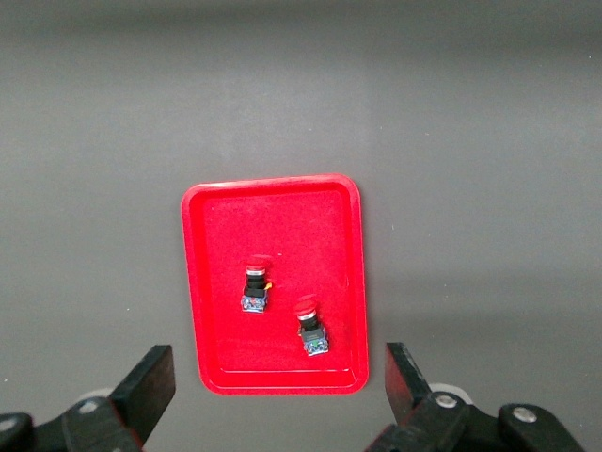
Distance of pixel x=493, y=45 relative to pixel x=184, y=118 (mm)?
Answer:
454 mm
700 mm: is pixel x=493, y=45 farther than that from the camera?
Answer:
No
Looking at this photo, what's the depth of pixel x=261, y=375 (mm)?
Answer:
588 mm
